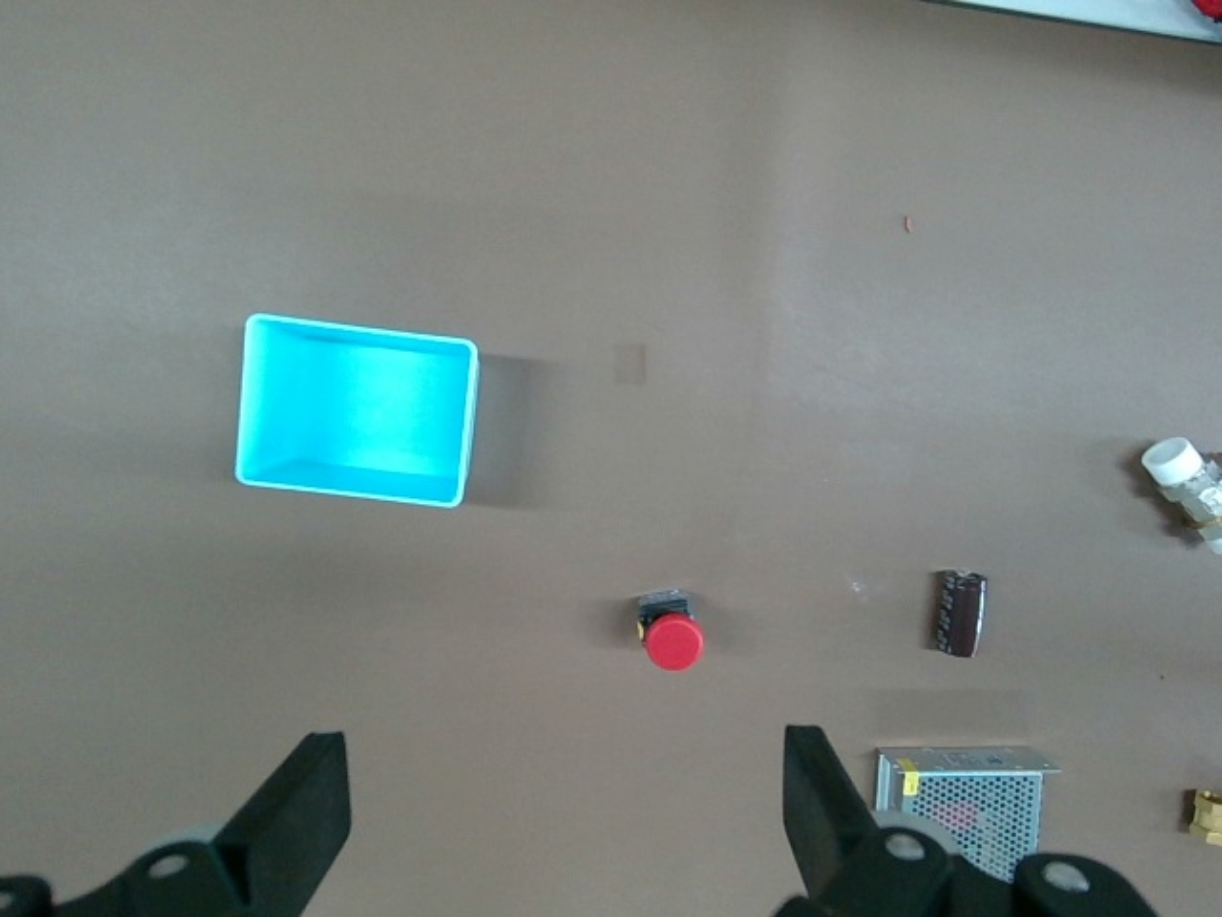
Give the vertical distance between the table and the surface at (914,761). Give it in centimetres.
1.9 centimetres.
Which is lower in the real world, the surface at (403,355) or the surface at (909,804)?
The surface at (403,355).
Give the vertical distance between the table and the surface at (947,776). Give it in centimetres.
3.7 centimetres.
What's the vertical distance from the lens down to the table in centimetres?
54.9 centimetres.
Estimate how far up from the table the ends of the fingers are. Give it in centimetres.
39.2 centimetres.
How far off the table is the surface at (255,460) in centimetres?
5.6 centimetres.
